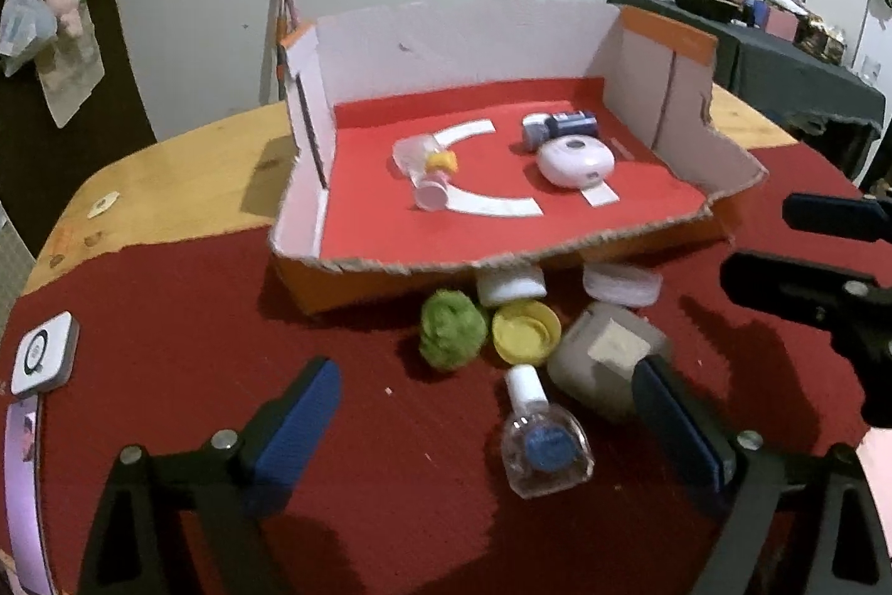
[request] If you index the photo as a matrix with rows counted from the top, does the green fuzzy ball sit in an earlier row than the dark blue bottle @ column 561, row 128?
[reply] no
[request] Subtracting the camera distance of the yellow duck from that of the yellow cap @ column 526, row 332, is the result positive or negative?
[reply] negative
